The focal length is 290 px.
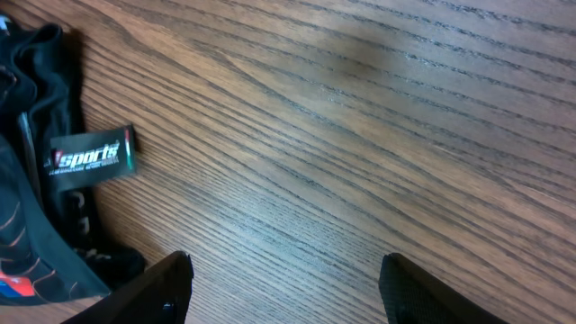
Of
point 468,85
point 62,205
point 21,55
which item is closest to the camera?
point 468,85

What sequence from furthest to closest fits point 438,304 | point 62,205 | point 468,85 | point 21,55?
point 62,205
point 21,55
point 468,85
point 438,304

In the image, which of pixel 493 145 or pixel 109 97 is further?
pixel 109 97

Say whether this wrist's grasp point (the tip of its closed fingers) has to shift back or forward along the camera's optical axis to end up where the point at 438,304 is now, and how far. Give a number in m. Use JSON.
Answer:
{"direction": "back", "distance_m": 0.034}

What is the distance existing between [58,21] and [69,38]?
0.034ft

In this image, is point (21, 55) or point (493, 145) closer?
point (493, 145)

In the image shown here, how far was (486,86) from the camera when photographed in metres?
0.118

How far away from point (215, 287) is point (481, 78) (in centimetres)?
17.8

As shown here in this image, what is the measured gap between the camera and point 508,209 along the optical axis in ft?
0.418

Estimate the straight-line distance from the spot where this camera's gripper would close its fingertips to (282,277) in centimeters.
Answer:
7.8

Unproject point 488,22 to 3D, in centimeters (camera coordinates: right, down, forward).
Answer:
(7.9, -5.4, 11.2)

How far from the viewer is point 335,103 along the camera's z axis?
0.134 metres

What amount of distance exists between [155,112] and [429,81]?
0.137 m

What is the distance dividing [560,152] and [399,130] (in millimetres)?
63

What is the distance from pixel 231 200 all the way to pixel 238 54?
0.249ft

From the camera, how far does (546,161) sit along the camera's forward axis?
4.70 inches

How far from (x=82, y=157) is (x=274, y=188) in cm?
11.2

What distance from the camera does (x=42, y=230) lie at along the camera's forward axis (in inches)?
6.49

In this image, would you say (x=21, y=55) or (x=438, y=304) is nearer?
(x=438, y=304)

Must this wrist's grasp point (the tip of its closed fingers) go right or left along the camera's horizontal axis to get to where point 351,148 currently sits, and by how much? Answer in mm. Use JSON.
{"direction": "right", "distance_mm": 31}

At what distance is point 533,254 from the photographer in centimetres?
13.0

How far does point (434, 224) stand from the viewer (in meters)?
0.137

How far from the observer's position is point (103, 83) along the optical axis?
6.37 inches

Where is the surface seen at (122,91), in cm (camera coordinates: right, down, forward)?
(-9.0, -3.8, 16.0)

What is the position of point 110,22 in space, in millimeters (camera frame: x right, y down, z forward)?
(-91, -72, 151)

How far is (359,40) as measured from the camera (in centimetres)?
12.5

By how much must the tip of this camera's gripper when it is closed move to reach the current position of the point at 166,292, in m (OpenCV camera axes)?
(-0.031, 0.000, -0.019)
